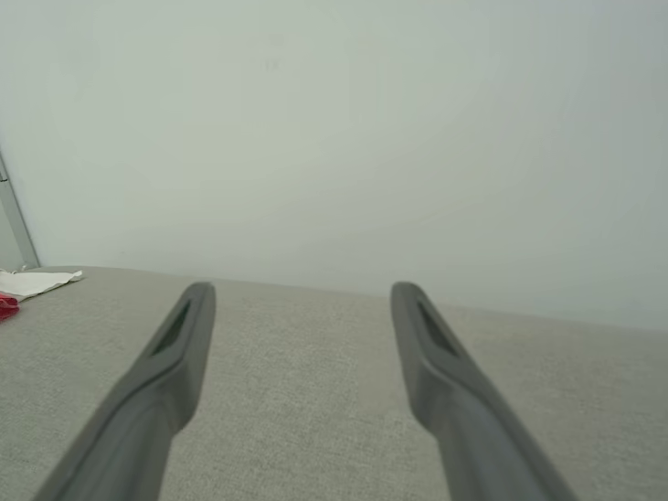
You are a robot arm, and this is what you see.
Which one is closer up, the spot at pixel x=436, y=11 or the spot at pixel x=287, y=94? Answer in a sentence.
For the spot at pixel x=436, y=11 versus the spot at pixel x=287, y=94, closer to the camera is the spot at pixel x=436, y=11.
Would you say the spot at pixel x=363, y=146 or the spot at pixel x=556, y=335 is farther from the camera? Answer in a sentence.
Ranking the spot at pixel x=363, y=146 and the spot at pixel x=556, y=335 by depth, the farther comes out as the spot at pixel x=363, y=146.
Estimate how far from the lens the spot at pixel x=232, y=382 is. Measure in mm. Answer in a sentence.
Relative to the camera, the spot at pixel x=232, y=382 sits at a depth of 337 mm.
Order the spot at pixel x=280, y=376 and the spot at pixel x=132, y=142 by distance to the camera: which is closest? Answer in a sentence.
Comparing the spot at pixel x=280, y=376 and the spot at pixel x=132, y=142, the smaller distance from the camera belongs to the spot at pixel x=280, y=376.
Estimate, in the real 3D scene, the distance from the spot at pixel x=132, y=142 to the spot at pixel x=363, y=146. Measure in mm. Answer in a sentence.
The actual distance between the spot at pixel x=132, y=142 and the spot at pixel x=363, y=146 is close to 414 mm.
How far do you reckon the spot at pixel x=232, y=382 is from the spot at pixel x=280, y=376? Measure in mm. Answer in a sentence.
The real-world distance between the spot at pixel x=232, y=382 and the spot at pixel x=280, y=376 is approximately 37 mm.
Report the point-to-point distance between the spot at pixel x=556, y=335 and the spot at pixel x=436, y=11. Measure in mm. Answer in a sentence.
The 3D distance between the spot at pixel x=556, y=335 and the spot at pixel x=436, y=11 comes to 392 mm.
